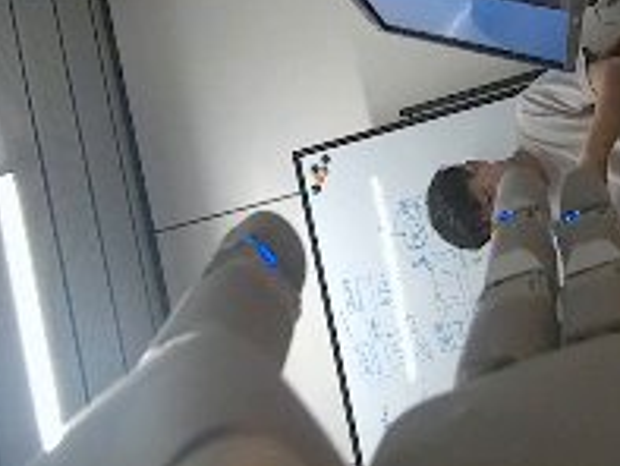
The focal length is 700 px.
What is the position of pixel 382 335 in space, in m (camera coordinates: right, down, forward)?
(0.231, 0.274, 2.113)

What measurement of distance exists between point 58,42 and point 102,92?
0.218 m

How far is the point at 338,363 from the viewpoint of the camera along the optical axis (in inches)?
85.18

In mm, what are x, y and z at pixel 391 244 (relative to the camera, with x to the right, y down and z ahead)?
(257, 26, 2094)

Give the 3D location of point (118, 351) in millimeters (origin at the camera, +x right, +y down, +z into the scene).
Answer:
(-564, 321, 2335)

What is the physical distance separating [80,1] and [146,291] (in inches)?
36.71

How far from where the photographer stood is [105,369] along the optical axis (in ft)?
7.460

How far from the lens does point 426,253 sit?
2.059m

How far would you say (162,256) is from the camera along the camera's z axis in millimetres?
2608

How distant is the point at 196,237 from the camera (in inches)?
100.81

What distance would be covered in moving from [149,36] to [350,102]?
0.776 m

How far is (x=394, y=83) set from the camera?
91.76 inches

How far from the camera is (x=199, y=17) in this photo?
2.530 metres

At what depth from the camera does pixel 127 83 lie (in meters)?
2.621

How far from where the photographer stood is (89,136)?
239.9 centimetres
